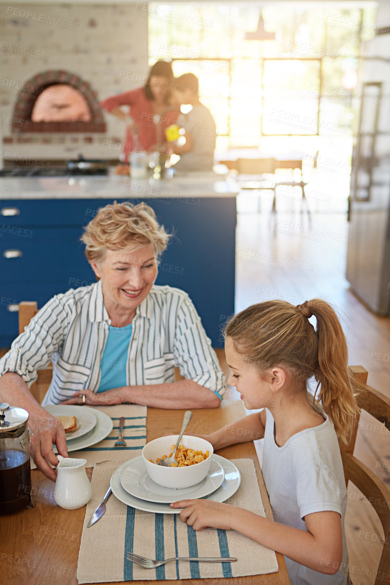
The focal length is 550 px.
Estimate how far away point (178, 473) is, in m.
0.932
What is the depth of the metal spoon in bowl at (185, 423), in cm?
99.3
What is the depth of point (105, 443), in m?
1.147
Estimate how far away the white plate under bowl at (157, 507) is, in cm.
94.2
